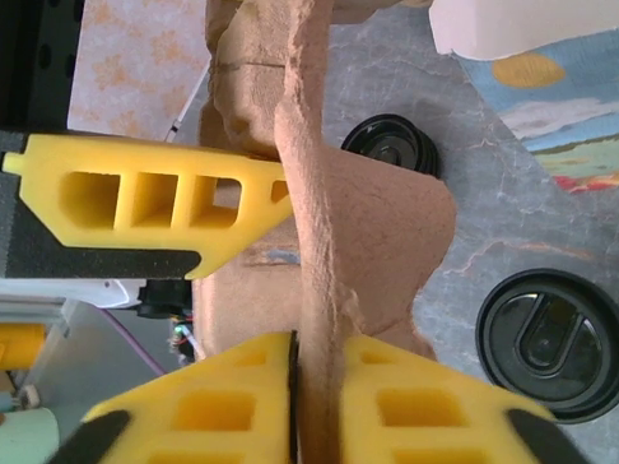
fingertip plane to the black lid near column 553, row 335 - 14.9cm
the black lid near column 553, row 335 lateral offset from jaws - Right by 13.9cm
